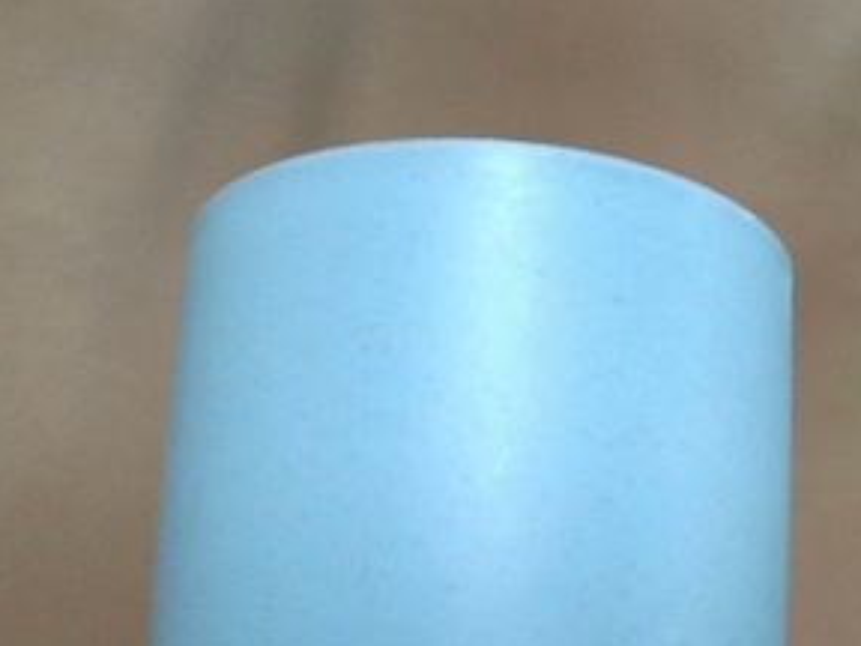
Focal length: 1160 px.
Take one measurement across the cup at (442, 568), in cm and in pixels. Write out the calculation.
Physical span ≈ 7.0 cm
Opposite edges: (156, 568), (787, 568)
Span in the image = 787 - 156 = 631 px
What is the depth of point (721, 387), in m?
0.126
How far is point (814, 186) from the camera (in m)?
0.980
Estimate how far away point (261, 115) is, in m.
0.769
